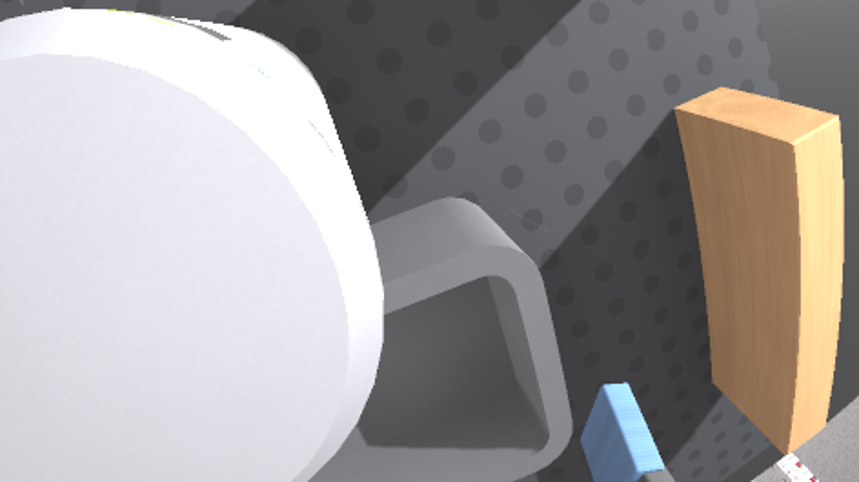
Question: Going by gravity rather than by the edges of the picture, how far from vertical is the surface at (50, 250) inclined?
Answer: Approximately 90 deg

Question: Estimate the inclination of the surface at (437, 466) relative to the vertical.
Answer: Approximately 0 deg

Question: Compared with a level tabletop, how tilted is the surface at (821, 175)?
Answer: Approximately 0 deg

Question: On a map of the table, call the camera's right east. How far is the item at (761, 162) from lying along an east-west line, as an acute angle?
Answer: Approximately 68 deg

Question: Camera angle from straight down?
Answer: Approximately 24 deg

